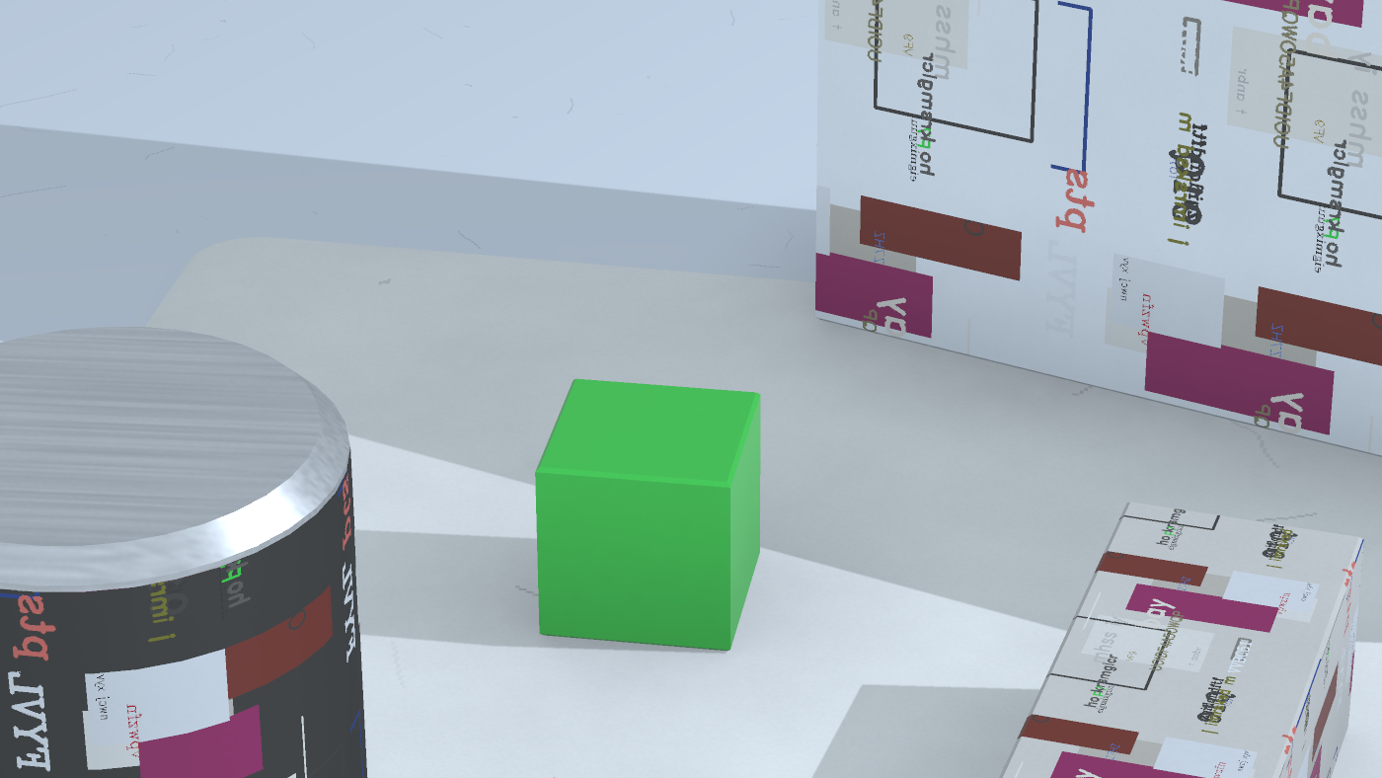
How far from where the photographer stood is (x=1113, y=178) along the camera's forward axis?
0.809 metres

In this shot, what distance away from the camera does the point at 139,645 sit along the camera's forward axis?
566mm

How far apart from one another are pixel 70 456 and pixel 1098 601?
0.187 metres

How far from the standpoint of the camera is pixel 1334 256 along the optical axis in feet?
2.597

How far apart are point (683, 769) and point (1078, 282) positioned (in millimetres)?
164

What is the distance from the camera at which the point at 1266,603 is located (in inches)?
26.82

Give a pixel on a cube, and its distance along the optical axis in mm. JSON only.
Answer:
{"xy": [649, 514], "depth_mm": 732}

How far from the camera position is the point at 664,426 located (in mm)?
745

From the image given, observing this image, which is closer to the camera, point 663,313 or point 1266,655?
point 1266,655

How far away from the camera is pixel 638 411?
75.0cm

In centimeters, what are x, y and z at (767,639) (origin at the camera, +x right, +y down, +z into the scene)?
(1.4, 4.6, 74.8)

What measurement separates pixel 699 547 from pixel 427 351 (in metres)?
0.133

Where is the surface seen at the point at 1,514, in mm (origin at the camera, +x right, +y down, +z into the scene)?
(-96, 18, 569)

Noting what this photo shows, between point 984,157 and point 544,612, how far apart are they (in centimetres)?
14.4

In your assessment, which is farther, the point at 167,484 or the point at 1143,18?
the point at 1143,18

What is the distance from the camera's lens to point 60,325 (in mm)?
860

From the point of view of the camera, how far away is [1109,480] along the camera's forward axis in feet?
2.621

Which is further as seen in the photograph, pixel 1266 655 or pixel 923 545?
pixel 923 545
